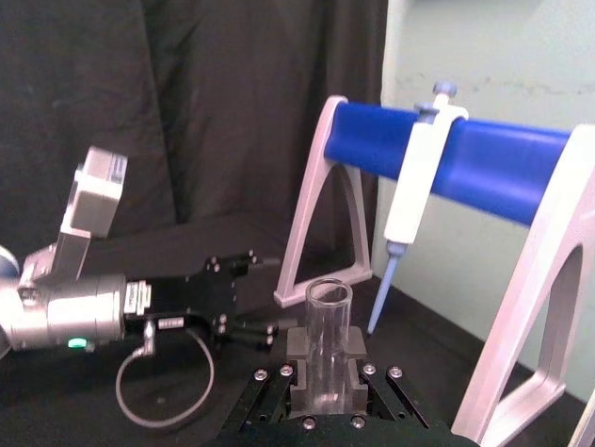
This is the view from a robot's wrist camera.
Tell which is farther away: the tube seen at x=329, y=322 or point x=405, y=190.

That's point x=405, y=190.

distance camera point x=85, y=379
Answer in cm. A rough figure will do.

Roughly 39 cm.

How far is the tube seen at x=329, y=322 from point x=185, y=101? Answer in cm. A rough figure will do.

Roughly 63 cm.

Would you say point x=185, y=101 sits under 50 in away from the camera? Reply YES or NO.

YES.

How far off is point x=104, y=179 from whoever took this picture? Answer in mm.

I'd say 225 mm.

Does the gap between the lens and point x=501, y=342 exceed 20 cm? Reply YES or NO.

YES.

